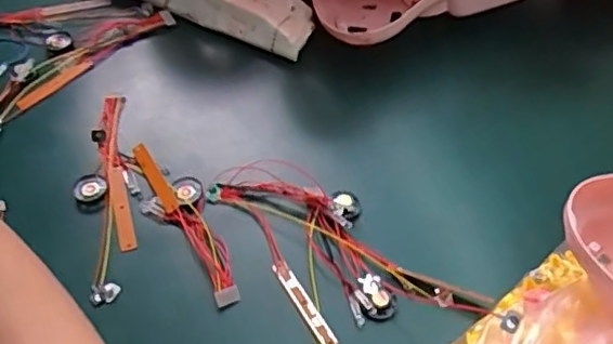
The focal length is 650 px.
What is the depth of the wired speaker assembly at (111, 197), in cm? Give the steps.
Endpoints: (104, 100), (119, 293)
Physical span ≈ 16.4 cm
Apparent span = sqrt((119 - 104)^2 + (293 - 100)^2) = 194 px
Depth = focal length * physical span / apparent span = 650 * 16.4 / 194 = 54.9 cm
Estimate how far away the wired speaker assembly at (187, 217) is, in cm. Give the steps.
Endpoints: (130, 158), (240, 300)
Physical span ≈ 14.4 cm
Apparent span = sqrt((240 - 130)^2 + (300 - 158)^2) = 180 px
Depth = focal length * physical span / apparent span = 650 * 14.4 / 180 = 52.0 cm
